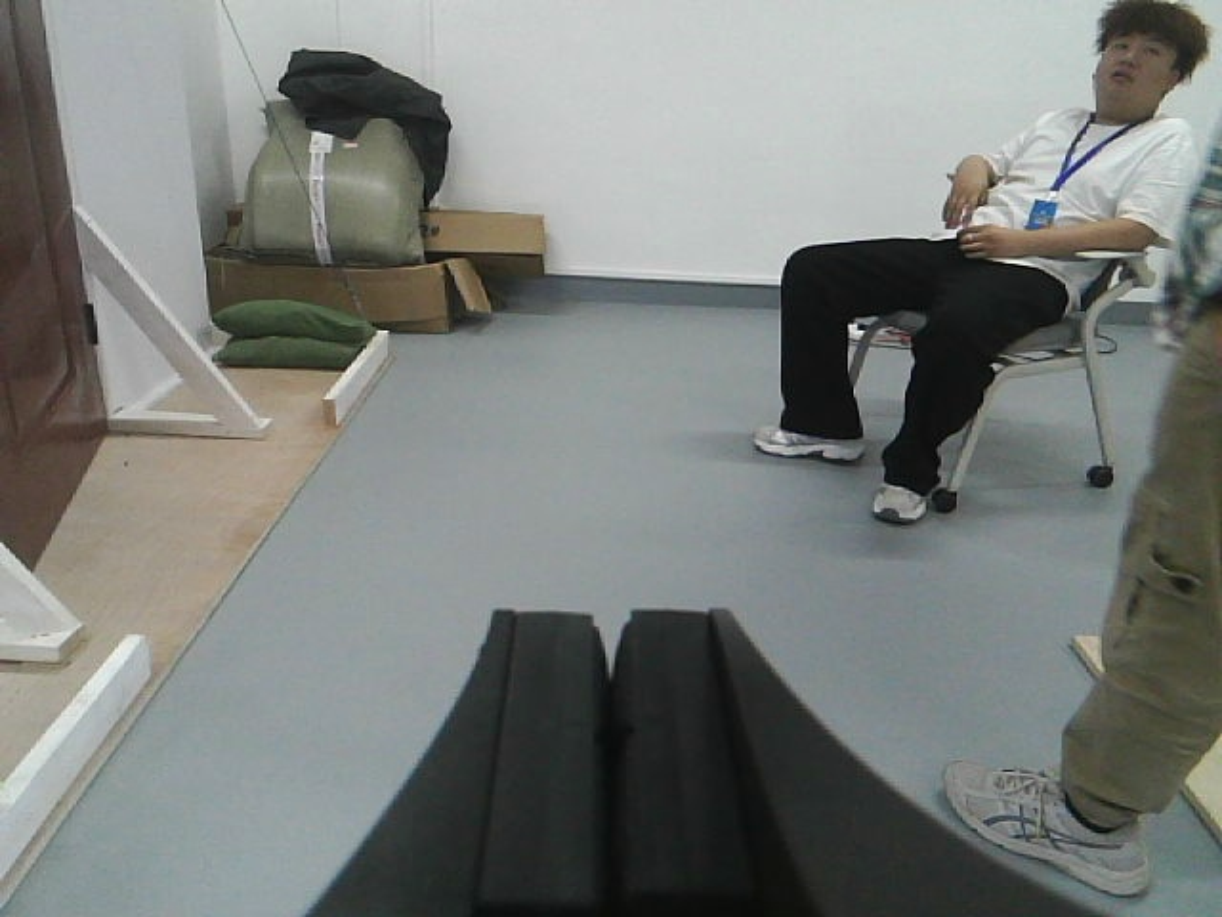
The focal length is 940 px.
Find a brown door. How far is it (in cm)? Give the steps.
Pixel: (39, 287)
Opposite edges: (53, 85), (53, 533)
Span in the image = 533 − 85 = 448 px
True span ≈ 100.2 cm
Depth = focal length × true span ÷ span in the image = 940 × 100.2 ÷ 448 = 210.2 cm
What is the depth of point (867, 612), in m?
1.850
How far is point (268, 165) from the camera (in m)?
3.278
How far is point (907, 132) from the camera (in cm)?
368.7
